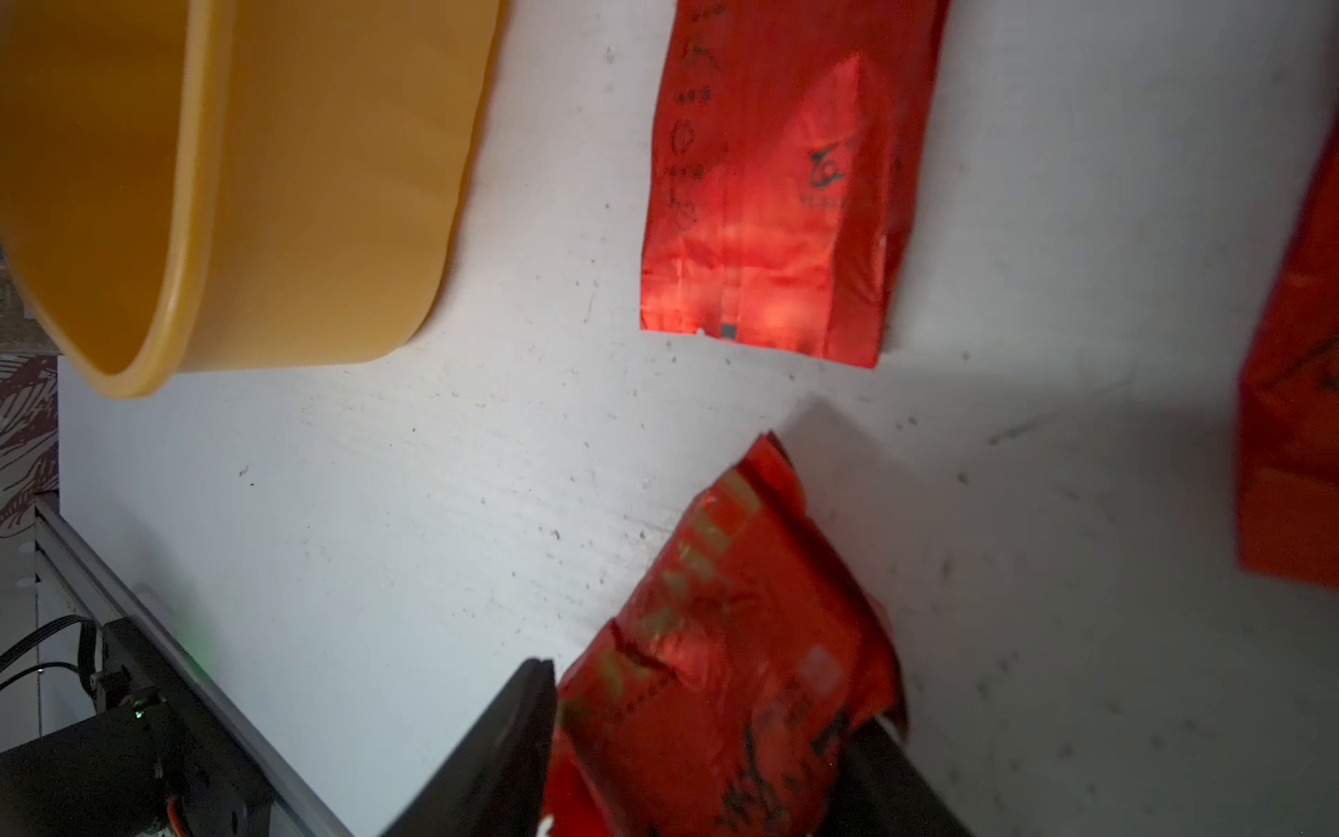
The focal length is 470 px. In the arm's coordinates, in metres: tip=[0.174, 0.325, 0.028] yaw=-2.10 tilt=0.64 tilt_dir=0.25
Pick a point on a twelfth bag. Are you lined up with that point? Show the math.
Twelfth bag: at (731, 636)
Where the gripper would land, going straight down: (673, 682)
Error right in the picture ~ 0.016 m
Error up in the picture ~ 0.016 m
Picture right, in the arm's axes = (cos(yaw), sin(yaw)) = (cos(-2.10), sin(-2.10)) = (-0.505, -0.863)
Picture up, in the arm's axes = (-sin(yaw), cos(yaw)) = (0.863, -0.505)
Move = error right * picture right + error up * picture up = 0.016 * (-0.505, -0.863) + 0.016 * (0.863, -0.505) = (0.006, -0.022) m
Goal = tip + move = (0.174, 0.325) + (0.006, -0.022) = (0.180, 0.303) m
Length of the move = sqrt(0.006**2 + (-0.022)**2) = 0.023 m
Lined up (within 0.02 m)? 0.023 >= 0.02, so no
